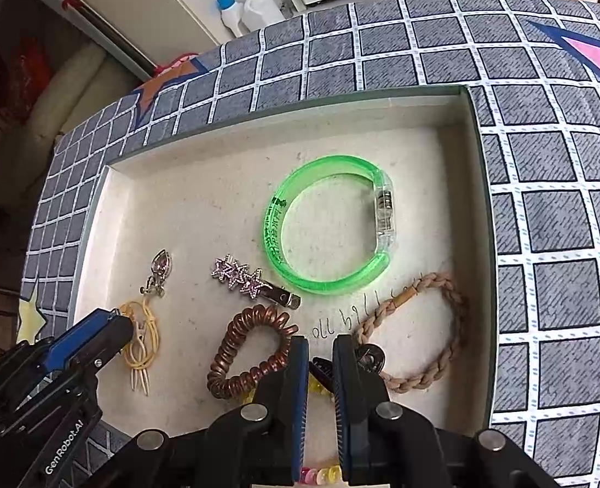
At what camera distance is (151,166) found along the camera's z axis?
26.1 centimetres

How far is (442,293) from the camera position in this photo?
151mm

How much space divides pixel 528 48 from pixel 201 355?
308mm

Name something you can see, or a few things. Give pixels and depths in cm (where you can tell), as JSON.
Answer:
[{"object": "brown spiral tie", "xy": [244, 354]}, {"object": "star hair clip", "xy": [244, 279], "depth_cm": 19.1}, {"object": "green bangle", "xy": [327, 228]}, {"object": "braided bracelet", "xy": [436, 327]}]

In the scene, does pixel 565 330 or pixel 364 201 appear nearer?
pixel 565 330

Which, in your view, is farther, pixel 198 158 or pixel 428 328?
pixel 198 158

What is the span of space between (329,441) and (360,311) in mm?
70

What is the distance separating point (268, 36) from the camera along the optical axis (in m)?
0.267

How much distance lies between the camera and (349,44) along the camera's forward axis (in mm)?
230

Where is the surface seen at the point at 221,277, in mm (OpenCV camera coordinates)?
(-48, 20, 202)

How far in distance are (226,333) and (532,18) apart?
319 millimetres

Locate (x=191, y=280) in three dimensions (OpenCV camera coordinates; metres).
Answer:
(-0.073, 0.024, 0.217)

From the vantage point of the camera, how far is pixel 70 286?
29.7 centimetres

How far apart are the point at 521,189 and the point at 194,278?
207 millimetres

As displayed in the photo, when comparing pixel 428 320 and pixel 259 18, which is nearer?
pixel 428 320

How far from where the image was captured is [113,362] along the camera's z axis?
9.16 inches

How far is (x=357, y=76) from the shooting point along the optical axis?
0.714ft

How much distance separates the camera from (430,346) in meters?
0.146
